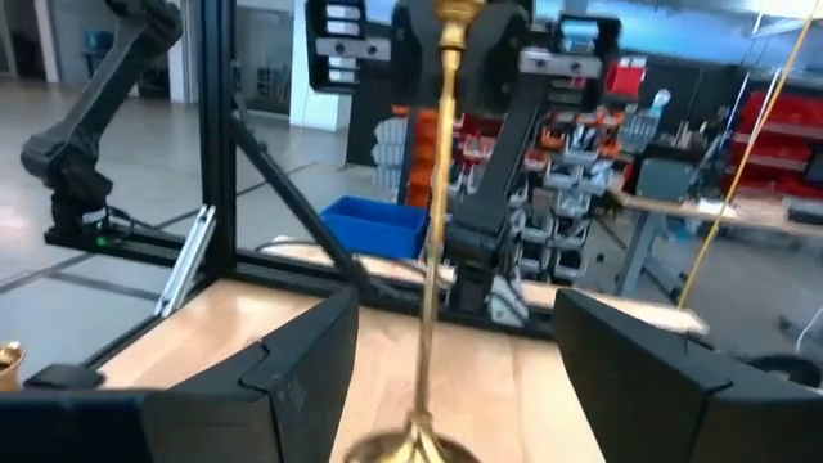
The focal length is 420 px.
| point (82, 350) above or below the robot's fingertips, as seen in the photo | below |
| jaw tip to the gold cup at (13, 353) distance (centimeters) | 22.6 |
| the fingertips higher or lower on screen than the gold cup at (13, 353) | higher |
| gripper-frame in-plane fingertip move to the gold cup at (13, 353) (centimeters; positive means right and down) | [-20.4, 6.8] |
